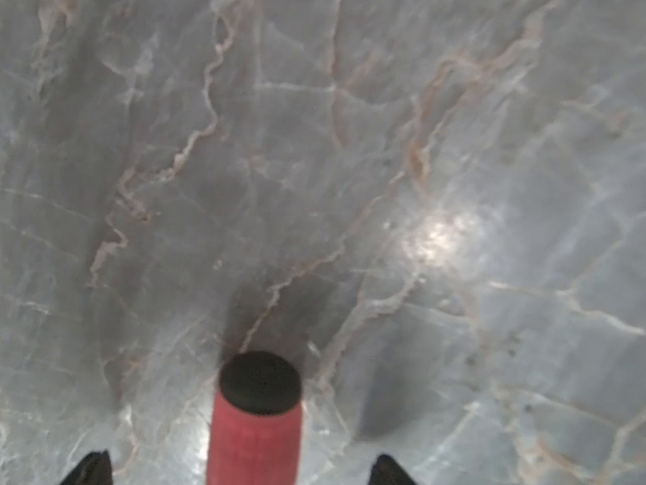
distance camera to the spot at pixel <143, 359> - 9 centimetres.
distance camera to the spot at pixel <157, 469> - 10 centimetres.
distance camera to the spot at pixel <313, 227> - 9 centimetres.
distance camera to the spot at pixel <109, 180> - 8 centimetres.
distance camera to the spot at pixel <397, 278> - 10 centimetres.
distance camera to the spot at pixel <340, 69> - 8 centimetres.
